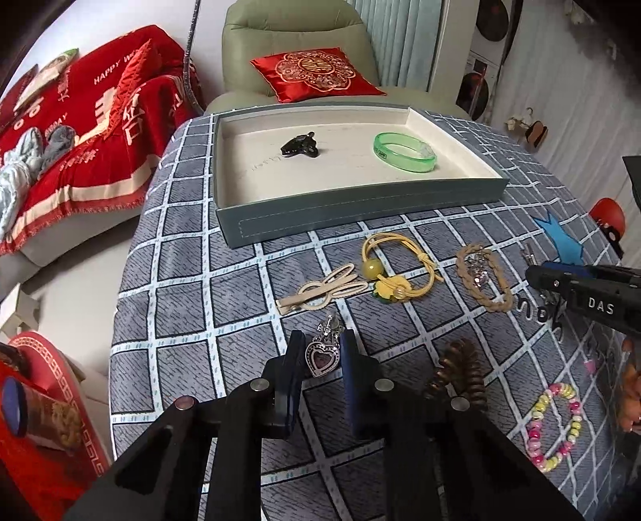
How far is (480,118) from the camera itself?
1.552m

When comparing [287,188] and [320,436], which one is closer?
[320,436]

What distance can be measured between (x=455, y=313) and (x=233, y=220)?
0.498ft

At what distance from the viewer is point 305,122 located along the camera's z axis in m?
0.290

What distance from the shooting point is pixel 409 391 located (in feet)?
0.241

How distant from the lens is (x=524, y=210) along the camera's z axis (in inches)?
9.14

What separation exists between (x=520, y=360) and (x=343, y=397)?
12.5 cm

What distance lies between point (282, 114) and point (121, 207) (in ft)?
2.431

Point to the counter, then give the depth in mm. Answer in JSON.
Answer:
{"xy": [192, 289], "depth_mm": 143}

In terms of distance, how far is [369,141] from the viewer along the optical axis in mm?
270

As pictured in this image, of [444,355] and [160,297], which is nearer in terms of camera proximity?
[444,355]

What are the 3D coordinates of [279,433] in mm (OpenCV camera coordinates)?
(-14, 49, 65)

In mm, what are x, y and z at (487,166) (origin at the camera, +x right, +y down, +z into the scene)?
(194, -127, 226)

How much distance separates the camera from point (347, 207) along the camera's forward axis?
0.551 feet

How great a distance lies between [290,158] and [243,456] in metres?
0.245

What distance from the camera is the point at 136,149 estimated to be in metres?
0.516

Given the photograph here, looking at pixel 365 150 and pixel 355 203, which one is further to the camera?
pixel 365 150

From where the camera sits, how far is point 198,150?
24.8 cm
